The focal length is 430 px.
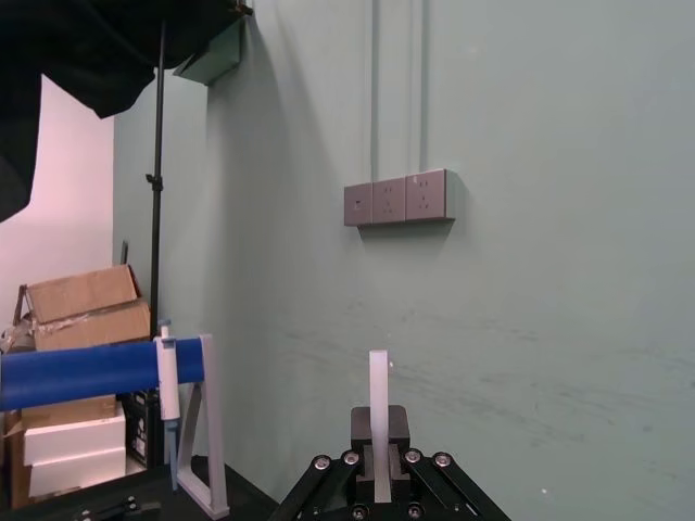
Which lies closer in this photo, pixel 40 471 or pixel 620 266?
pixel 620 266

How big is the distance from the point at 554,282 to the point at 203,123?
1.365m

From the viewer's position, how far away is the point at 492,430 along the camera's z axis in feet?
2.359

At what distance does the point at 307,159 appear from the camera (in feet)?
3.601

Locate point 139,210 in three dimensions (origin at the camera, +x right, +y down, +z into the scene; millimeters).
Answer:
(-1049, -284, 2103)

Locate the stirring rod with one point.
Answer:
[379,396]

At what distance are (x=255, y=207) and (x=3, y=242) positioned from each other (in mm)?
1675

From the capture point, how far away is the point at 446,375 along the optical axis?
0.786 metres

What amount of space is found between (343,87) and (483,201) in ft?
1.556

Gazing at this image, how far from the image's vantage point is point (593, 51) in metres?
0.610

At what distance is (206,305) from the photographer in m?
1.527

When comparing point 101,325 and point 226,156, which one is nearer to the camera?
point 226,156

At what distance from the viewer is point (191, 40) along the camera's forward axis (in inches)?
46.00

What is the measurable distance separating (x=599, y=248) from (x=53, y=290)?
175.9cm

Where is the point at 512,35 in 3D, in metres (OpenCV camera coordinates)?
(0.264, -0.383, 0.699)

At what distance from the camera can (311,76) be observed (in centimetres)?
109.1

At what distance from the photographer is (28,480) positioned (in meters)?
1.437

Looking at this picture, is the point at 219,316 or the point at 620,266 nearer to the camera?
the point at 620,266
